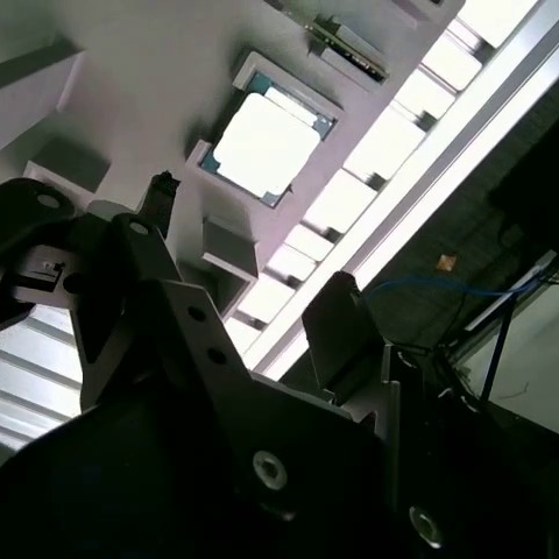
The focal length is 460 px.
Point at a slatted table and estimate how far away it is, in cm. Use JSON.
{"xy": [445, 58], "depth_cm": 22.7}
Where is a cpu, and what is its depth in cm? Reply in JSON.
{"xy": [266, 146], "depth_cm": 22.8}
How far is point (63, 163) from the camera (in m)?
0.226
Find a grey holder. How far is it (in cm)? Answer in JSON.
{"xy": [131, 71], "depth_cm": 22.5}
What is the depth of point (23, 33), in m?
0.215
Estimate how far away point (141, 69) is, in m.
0.224
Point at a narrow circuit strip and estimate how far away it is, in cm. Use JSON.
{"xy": [351, 48], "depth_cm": 19.4}
